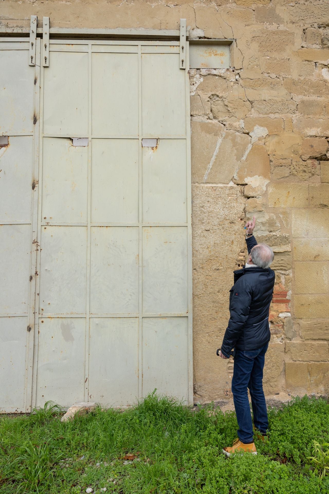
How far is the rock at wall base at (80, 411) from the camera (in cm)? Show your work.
Edge pixels: (61, 418), (96, 404)
Physical span ≈ 35.7 cm
Apparent span = √((96 - 61)² + (418 - 404)²) = 38 px
Focal length ≈ 340 px
Distance = focal length · physical span / apparent span = 340 · 35.7 / 38 = 319.4 cm
